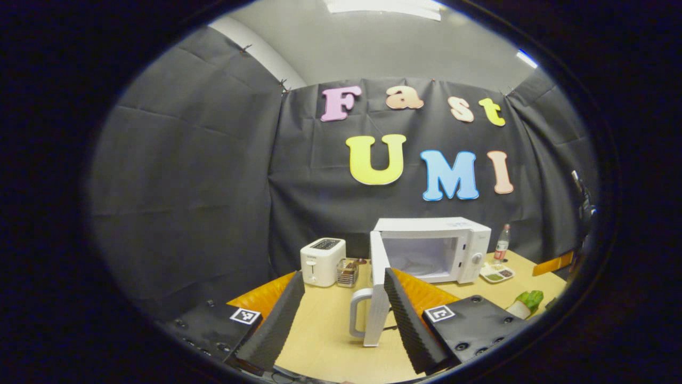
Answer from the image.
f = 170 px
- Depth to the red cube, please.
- There isn't a red cube in this view.
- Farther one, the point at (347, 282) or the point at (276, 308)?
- Farther: the point at (347, 282)
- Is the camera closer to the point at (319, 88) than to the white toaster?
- Nope
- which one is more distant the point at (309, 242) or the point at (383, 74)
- The farther one is the point at (383, 74).
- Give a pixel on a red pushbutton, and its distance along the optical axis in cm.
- The camera can't see the red pushbutton from here.
